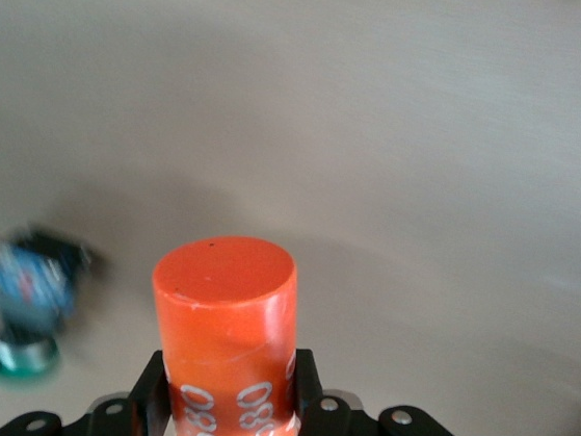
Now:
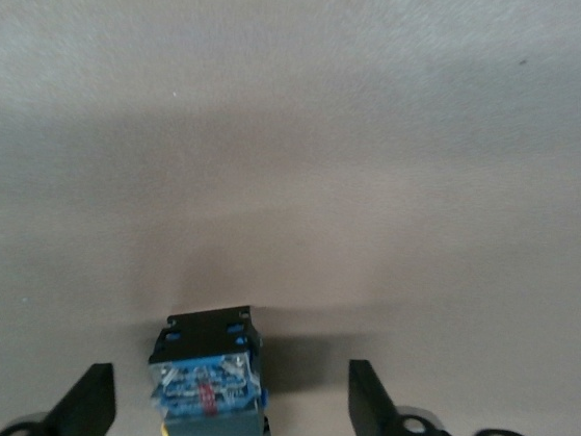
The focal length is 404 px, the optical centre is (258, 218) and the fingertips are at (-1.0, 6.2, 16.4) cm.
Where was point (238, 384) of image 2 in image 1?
[46, 283]
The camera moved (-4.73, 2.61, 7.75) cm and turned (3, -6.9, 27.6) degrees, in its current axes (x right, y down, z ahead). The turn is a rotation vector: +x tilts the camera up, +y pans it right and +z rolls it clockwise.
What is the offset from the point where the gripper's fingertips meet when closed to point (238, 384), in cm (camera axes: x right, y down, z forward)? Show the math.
Match in image 1: (46, 283)
Lens distortion: small
With the camera's turn undone = (46, 283) rotated by (-3, 6.9, -27.6) degrees = (156, 378)
Disparity in x = 156 − 238 = -82 px
Pixels from centre = 156 − 258 = -102 px
Depth = (focal length × move right − pixels from centre × move ahead) / disparity = (404 × (-4.73) − (-102) × 7.75) / (-82) = (-1910.92 − (-790.5)) / (-82) = -1120.42 / (-82) = 13.7 cm
Right of the camera = (x − centre x) × depth / focal length = (238 − 258) × 13.7 / 404 = -0.7 cm
Down from the camera = (y − centre y) × depth / focal length = (384 − 218) × 13.7 / 404 = 5.6 cm
Offset = (right, down, depth) − fingertips = (-0.7, 5.6, 13.7) − (-1.0, 6.2, 16.4) = (0.3, -0.6, -2.7) cm
Is that point where the fingertips would close? maybe
